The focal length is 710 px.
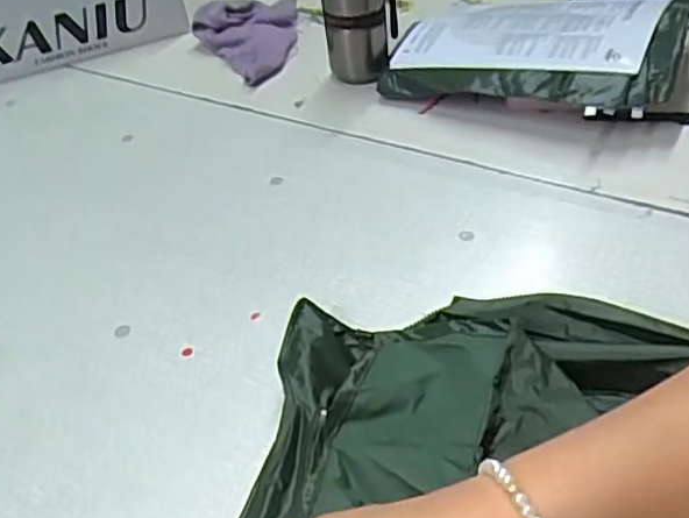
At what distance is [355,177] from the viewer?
0.76 meters

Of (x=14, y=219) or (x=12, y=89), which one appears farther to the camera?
(x=12, y=89)

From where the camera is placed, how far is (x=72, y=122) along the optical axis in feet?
3.01

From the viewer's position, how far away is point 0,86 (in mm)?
1001

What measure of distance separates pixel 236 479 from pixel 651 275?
1.250ft

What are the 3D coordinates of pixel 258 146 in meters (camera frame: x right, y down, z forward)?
(-0.098, -0.129, 0.819)

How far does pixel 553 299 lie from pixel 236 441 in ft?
0.86

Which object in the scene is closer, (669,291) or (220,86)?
(669,291)

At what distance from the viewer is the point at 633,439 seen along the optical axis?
0.25m

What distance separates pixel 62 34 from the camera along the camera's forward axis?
99.8 cm

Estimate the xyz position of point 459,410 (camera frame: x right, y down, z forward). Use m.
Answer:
(0.078, 0.103, 0.484)

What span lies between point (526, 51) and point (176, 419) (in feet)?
1.80

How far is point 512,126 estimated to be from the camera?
2.563ft

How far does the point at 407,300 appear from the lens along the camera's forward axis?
62.3 centimetres

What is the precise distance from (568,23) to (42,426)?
0.71 meters

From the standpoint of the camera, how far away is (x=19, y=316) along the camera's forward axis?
2.167 ft

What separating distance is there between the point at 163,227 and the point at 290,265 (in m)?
0.16

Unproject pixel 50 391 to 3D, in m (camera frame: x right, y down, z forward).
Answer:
(-0.242, 0.109, 0.588)

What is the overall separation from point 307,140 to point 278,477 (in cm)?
44.5

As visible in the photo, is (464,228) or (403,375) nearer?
(403,375)

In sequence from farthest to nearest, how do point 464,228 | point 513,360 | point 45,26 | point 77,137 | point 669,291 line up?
1. point 45,26
2. point 77,137
3. point 464,228
4. point 669,291
5. point 513,360

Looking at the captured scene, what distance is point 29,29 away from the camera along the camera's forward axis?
979 mm

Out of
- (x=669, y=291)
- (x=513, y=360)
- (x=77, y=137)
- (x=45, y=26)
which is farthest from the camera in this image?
(x=45, y=26)
